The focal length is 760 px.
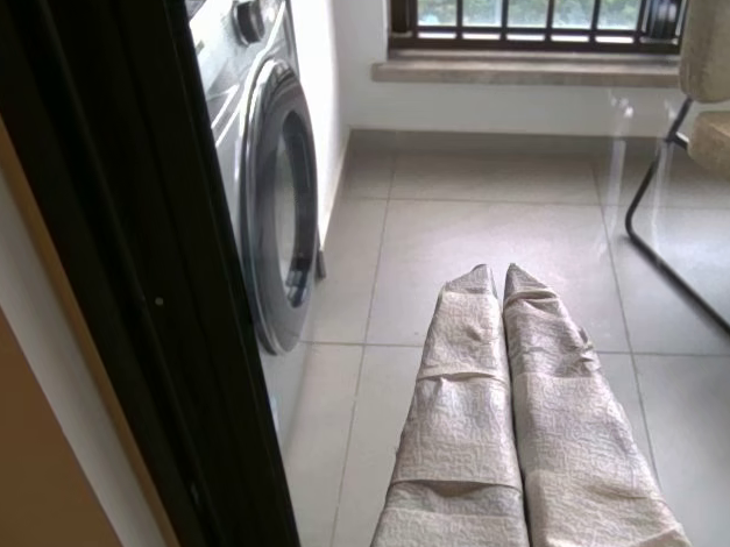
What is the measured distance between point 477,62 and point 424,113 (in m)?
0.184

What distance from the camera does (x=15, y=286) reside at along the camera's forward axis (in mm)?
560

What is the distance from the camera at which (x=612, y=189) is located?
184.7cm

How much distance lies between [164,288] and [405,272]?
100.7 cm

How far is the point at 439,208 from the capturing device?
182.2 cm

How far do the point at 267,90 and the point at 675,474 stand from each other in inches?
35.75

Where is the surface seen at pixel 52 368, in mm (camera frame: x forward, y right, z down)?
(609, -239, 76)

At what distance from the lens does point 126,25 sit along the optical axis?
0.557 m

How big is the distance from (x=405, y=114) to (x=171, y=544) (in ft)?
4.407

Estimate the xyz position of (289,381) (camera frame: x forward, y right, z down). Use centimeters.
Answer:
(129.5, -12.3, 18.7)

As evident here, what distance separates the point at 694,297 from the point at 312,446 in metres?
0.867

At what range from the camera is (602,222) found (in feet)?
5.785

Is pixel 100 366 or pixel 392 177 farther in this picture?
pixel 392 177

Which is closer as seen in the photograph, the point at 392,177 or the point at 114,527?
the point at 114,527

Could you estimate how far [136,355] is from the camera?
26.94 inches

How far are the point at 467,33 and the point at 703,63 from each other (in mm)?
647

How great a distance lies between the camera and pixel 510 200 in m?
1.833

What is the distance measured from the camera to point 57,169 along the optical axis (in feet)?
1.865

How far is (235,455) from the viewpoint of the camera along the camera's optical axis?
0.828m

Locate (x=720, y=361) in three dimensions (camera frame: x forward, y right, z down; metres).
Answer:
(1.436, 0.703, 0.175)

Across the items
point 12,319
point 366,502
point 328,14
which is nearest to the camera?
point 12,319

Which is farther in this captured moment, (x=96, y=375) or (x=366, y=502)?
(x=366, y=502)

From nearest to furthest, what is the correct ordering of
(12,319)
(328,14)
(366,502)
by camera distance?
(12,319)
(366,502)
(328,14)
